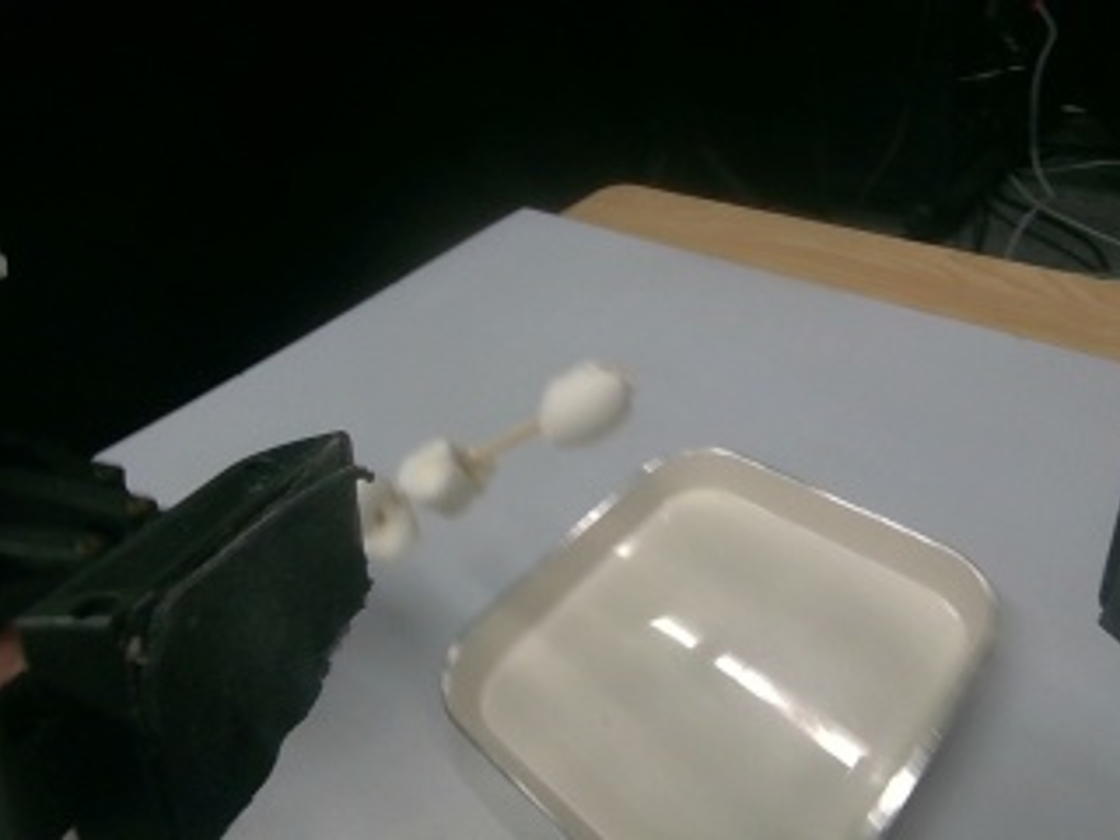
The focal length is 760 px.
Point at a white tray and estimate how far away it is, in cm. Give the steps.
Pixel: (701, 684)
Edge pixels: (529, 578), (917, 772)
Apparent size = sqrt((917 - 529)**2 + (772 - 578)**2) = 434 px
Physical size ~ 15.0 cm
Distance = focal length * physical size / apparent size = 760 * 15.0 / 434 = 26.3 cm
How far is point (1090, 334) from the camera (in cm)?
38.6
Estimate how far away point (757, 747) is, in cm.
23.9
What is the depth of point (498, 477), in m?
0.366
